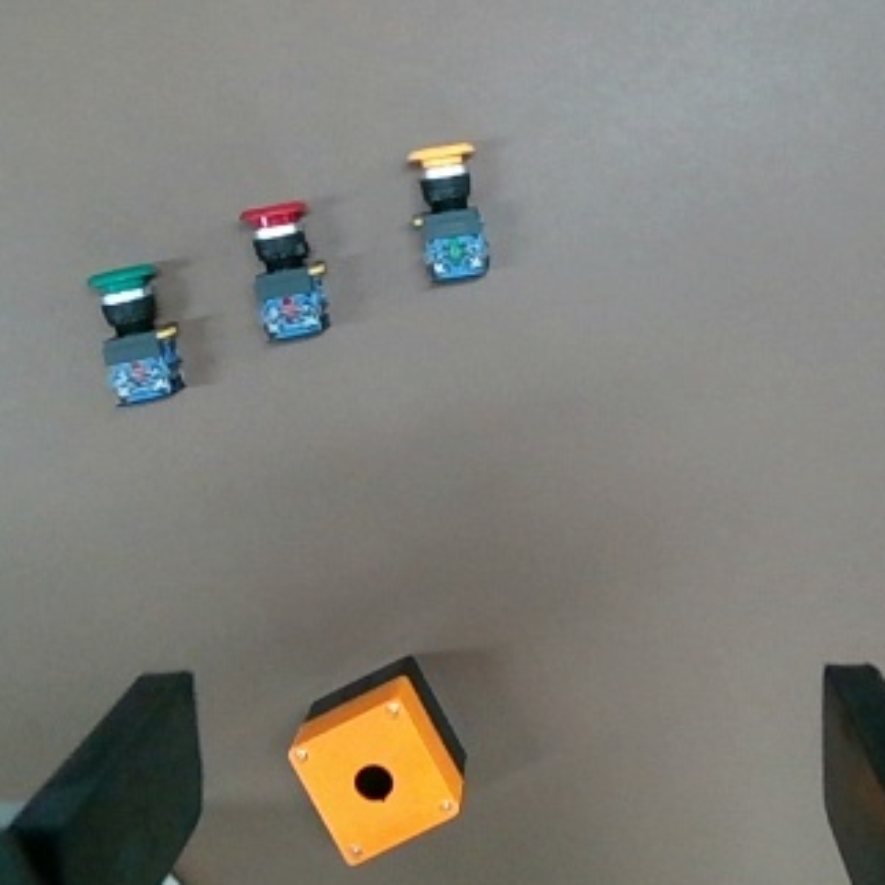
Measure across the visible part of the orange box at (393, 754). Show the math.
Real span ≈ 8.6 cm
Edges: (311, 796), (449, 727)
Span in pixels = √((449 − 311)² + (796 − 727)²) = 154 px
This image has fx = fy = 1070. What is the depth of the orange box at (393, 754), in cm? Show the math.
Distance from the camera = focal length × real span ÷ span in pixels = 1070 × 8.6 ÷ 154 = 59.8 cm
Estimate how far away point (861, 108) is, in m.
0.641
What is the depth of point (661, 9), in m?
0.632
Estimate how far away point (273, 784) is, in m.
0.658
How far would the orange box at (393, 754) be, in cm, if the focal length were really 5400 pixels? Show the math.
Distance from the camera = focal length × real span ÷ span in pixels = 5400 × 8.6 ÷ 154 = 301.6 cm
